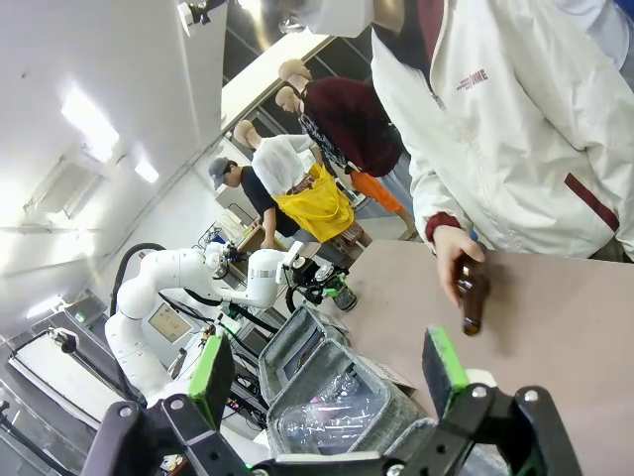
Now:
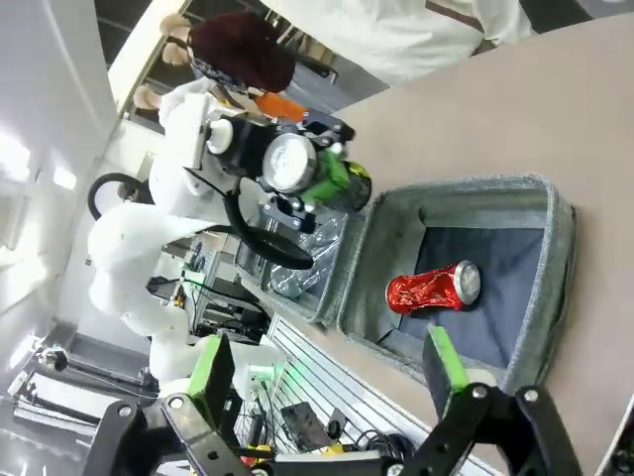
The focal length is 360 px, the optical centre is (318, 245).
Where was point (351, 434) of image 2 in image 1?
out of view
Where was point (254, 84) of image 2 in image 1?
[353, 160]
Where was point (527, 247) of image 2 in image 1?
out of view
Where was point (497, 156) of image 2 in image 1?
[572, 422]
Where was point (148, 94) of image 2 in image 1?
[248, 131]
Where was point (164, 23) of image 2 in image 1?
[285, 67]
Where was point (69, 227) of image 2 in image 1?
[135, 217]
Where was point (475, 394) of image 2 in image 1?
on the gripper
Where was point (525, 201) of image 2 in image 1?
out of view
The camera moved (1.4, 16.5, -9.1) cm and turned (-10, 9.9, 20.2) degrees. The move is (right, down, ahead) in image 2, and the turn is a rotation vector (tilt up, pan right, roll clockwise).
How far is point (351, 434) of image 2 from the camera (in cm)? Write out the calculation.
In image 1: out of view, so can't triangulate
Estimated depth ≈ 71.3 cm
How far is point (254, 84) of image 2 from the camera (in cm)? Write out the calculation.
In image 1: (353, 160)
Lens distortion: too large to triangulate
Estimated depth ≈ 205.2 cm
